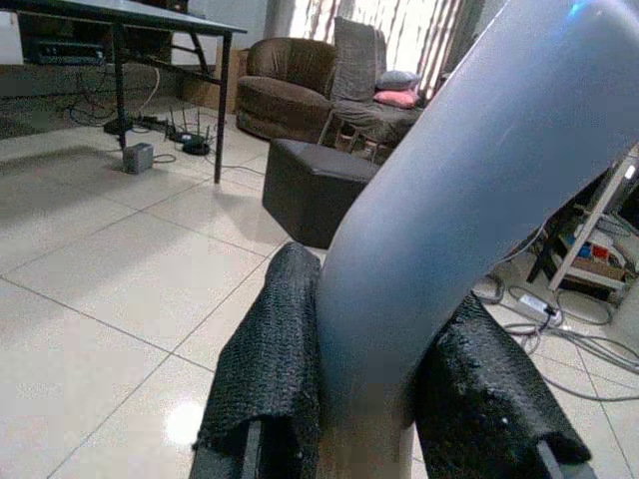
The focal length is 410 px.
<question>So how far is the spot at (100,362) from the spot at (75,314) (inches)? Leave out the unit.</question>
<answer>6.6</answer>
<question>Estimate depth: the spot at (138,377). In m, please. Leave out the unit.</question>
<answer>0.814</answer>
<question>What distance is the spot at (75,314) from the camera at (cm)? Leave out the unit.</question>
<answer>92.5</answer>
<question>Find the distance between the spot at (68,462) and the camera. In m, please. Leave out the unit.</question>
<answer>0.652</answer>
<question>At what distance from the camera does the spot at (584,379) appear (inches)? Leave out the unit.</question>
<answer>42.8</answer>
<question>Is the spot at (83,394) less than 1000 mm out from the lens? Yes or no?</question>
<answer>yes</answer>
